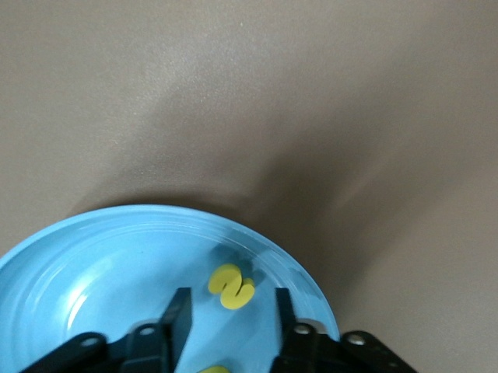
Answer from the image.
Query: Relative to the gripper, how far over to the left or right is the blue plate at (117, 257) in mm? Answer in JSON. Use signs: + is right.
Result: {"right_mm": -62}
